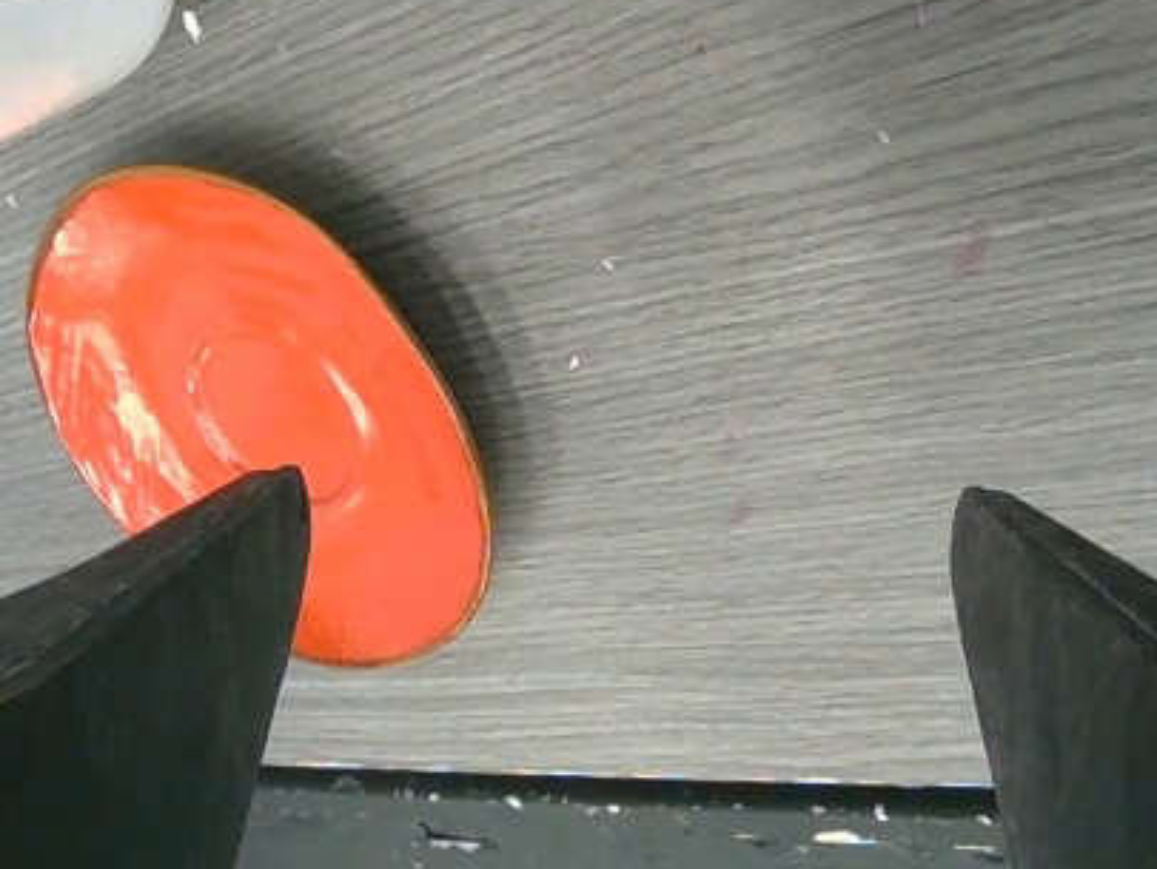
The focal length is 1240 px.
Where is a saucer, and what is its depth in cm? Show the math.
Pixel: (243, 400)
Opposite edges: (73, 200), (448, 643)
Size in pixels = √((448 - 73)² + (643 - 200)²) = 580 px
True size ≈ 11.9 cm
Distance = focal length × true size / size in pixels = 1240 × 11.9 / 580 = 25.4 cm
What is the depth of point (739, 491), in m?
0.23
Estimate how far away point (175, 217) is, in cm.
23.6
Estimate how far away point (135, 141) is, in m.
0.26
